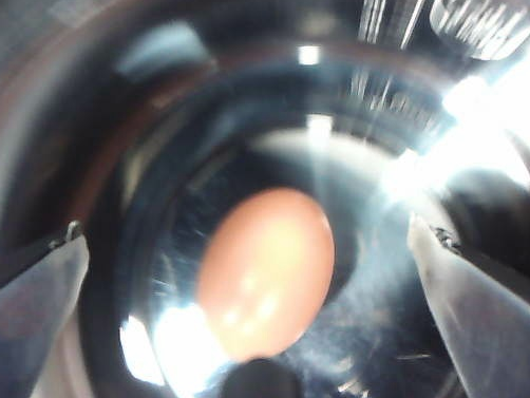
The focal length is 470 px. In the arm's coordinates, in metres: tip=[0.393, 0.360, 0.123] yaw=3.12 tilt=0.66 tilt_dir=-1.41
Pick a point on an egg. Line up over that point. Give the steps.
Egg: pixel (266, 272)
Going straight down, the gripper lands at: (260, 241)
Offset right in the image ≈ 0.002 m
Offset up in the image ≈ -0.010 m
Image right, in the arm's axes = (cos(yaw), sin(yaw)) = (cos(3.12), sin(3.12)) = (-1.000, 0.022)
Image up, in the arm's axes = (-sin(yaw), cos(yaw)) = (-0.022, -1.000)
Move = offset right × image right + offset up × image up = 0.002 × (-1.000, 0.022) + (-0.010) × (-0.022, -1.000) = (-0.002, 0.010) m
New position = tip + move = (0.393, 0.360) + (-0.002, 0.010) = (0.391, 0.370) m
Distance to move = √((-0.002)² + 0.010²) = 0.010 m
Lined up before moving (within 0.02 m)? 0.010 < 0.02, so yes
